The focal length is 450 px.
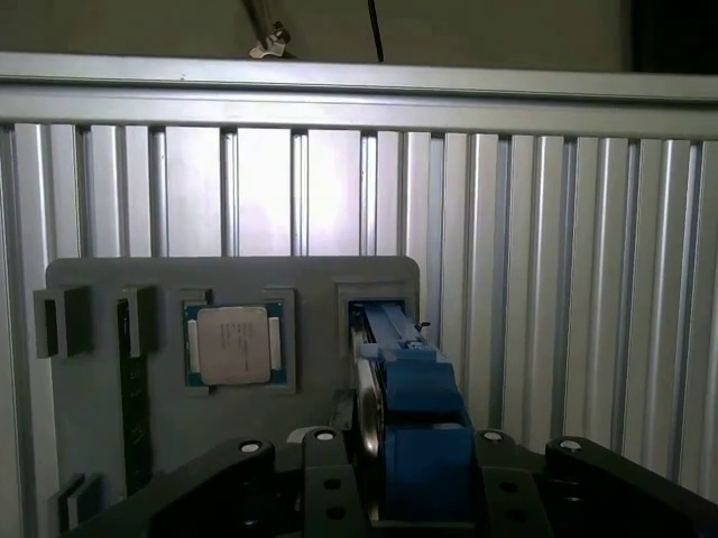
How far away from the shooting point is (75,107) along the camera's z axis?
9.30 inches

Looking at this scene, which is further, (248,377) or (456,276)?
(456,276)

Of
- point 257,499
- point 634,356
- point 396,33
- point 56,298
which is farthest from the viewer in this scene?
point 396,33

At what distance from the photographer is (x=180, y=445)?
0.25 metres

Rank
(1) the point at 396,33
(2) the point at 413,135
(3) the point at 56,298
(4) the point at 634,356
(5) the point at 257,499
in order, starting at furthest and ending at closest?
(1) the point at 396,33, (4) the point at 634,356, (2) the point at 413,135, (3) the point at 56,298, (5) the point at 257,499

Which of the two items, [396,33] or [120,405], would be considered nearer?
[120,405]

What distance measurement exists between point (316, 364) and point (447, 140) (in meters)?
0.15

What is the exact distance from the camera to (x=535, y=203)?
0.26m

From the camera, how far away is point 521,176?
260 millimetres

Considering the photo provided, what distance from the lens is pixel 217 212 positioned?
0.25 m

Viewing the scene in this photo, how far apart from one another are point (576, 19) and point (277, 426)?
931 mm

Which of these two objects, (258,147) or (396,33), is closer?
(258,147)

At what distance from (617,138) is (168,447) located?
0.32 meters

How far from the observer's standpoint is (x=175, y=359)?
245 millimetres

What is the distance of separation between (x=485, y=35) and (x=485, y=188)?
699 mm

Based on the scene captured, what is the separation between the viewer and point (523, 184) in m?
0.26

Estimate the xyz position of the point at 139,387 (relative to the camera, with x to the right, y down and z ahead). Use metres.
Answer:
(-0.119, 0.061, 0.237)

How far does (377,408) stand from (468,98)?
0.20 m

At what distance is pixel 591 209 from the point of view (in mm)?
265

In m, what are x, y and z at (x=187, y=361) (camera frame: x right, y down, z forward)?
(-0.093, 0.047, 0.239)

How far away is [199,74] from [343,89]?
7.8 centimetres

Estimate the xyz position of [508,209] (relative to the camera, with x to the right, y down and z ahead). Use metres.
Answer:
(0.088, -0.039, 0.261)

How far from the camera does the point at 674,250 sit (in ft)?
0.89
